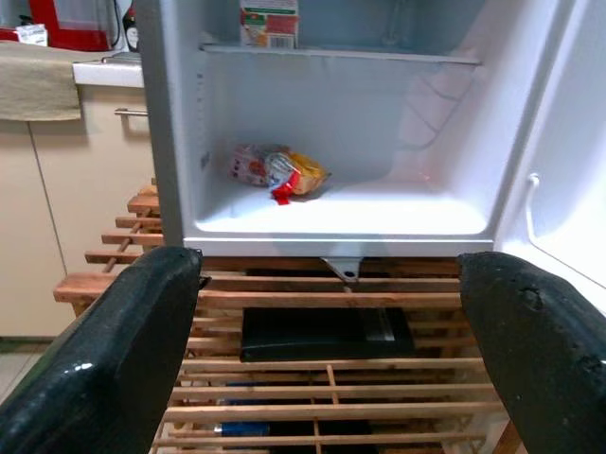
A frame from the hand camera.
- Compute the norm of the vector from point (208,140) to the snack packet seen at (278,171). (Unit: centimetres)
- Looks like 10 cm.
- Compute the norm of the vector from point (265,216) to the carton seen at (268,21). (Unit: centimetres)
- Looks like 24 cm.
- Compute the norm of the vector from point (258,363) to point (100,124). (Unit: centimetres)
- Looks like 61 cm.
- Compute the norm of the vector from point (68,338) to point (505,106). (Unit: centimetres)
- Looks like 49 cm.
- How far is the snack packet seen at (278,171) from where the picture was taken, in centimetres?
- Approximately 53 cm.
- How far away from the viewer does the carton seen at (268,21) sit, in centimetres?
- The depth is 47 cm.
